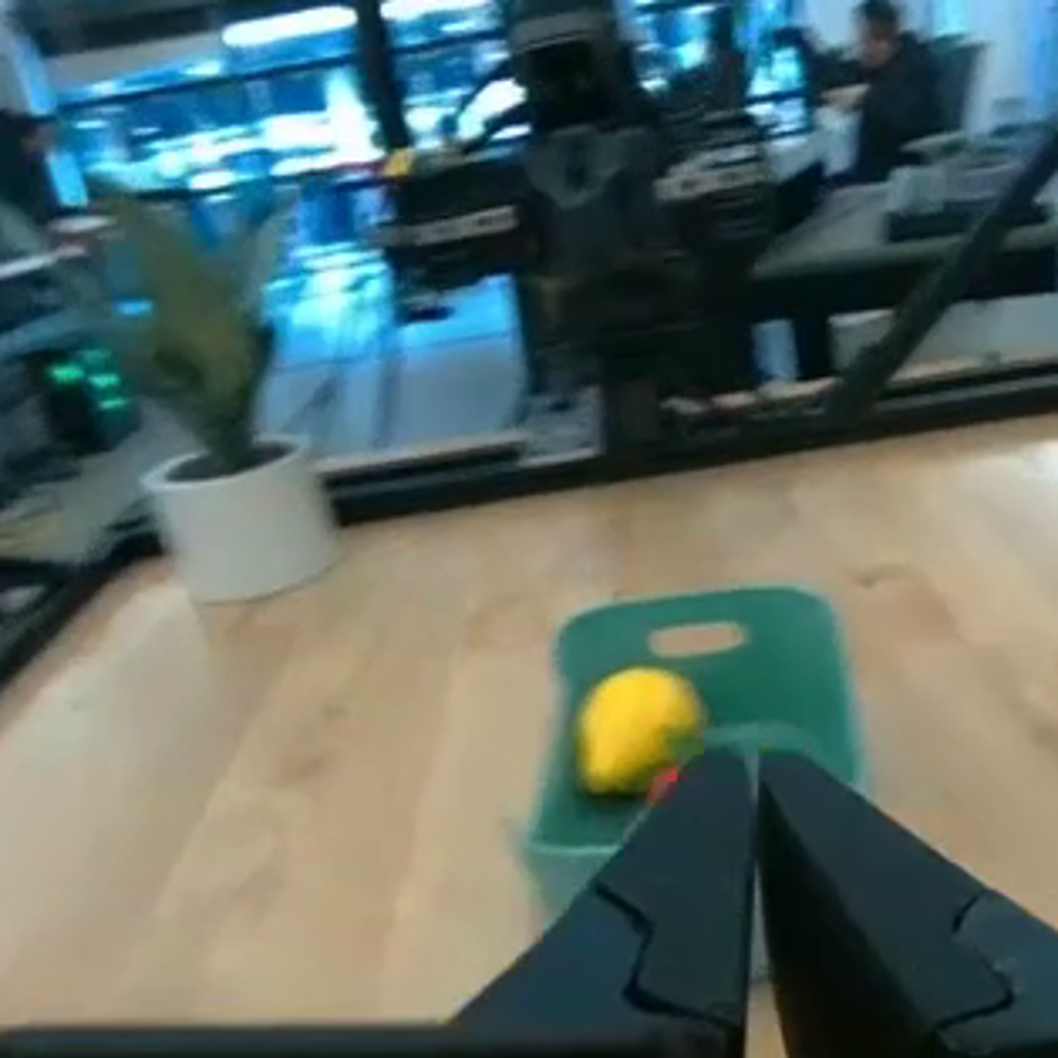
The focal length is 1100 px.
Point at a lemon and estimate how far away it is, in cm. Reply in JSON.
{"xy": [638, 722], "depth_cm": 38.7}
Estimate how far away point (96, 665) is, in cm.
58.7
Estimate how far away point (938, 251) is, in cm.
99.3
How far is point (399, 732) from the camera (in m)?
0.47
